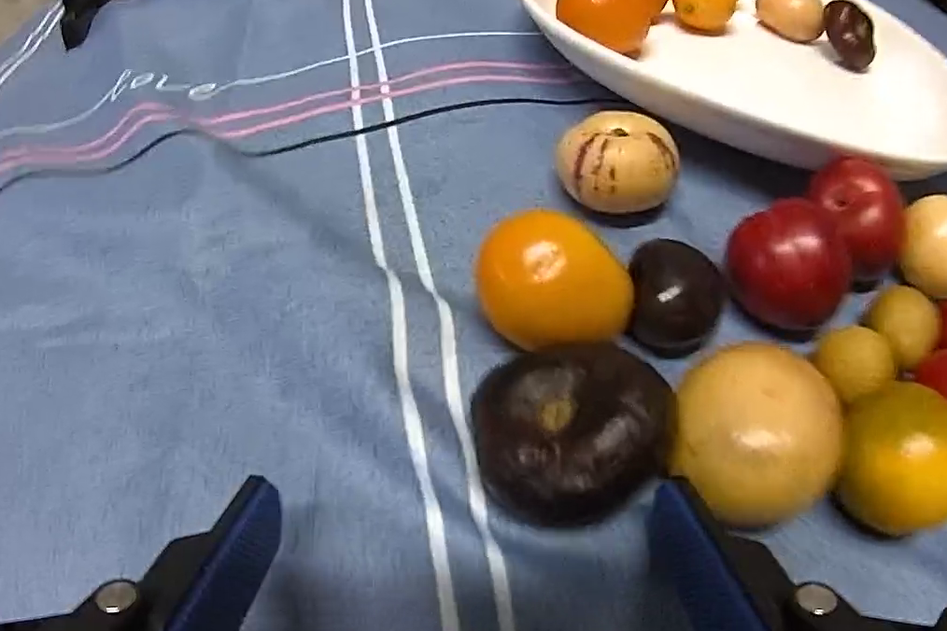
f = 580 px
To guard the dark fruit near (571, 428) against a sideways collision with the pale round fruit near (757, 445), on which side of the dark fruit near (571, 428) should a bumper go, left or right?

right

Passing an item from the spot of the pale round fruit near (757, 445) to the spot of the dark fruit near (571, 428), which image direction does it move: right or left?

left

